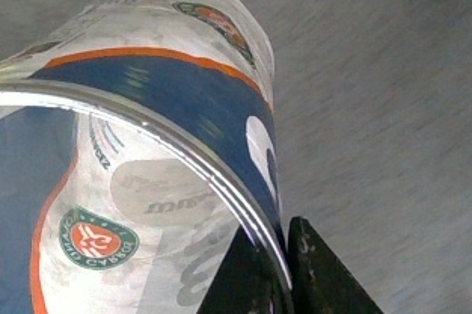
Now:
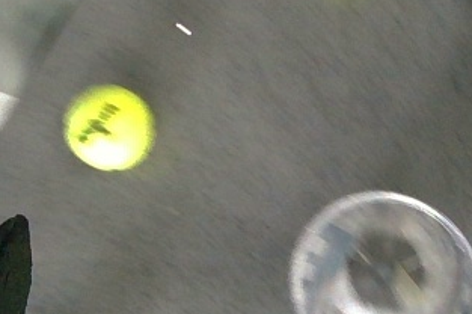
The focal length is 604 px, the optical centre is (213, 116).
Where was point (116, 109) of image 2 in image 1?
out of view
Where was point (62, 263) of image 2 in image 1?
out of view
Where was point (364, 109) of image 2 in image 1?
out of view
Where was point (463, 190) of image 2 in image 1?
[303, 46]
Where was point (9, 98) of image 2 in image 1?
out of view
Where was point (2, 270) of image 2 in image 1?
on the gripper
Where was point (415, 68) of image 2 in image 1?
out of view
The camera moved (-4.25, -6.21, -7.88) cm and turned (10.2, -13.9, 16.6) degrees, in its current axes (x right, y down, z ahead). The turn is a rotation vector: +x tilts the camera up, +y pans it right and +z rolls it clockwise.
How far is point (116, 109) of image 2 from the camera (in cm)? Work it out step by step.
In image 1: out of view, so can't triangulate
Estimated depth ≈ 48.3 cm
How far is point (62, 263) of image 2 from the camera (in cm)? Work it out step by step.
In image 1: out of view, so can't triangulate
Estimated depth ≈ 52.0 cm
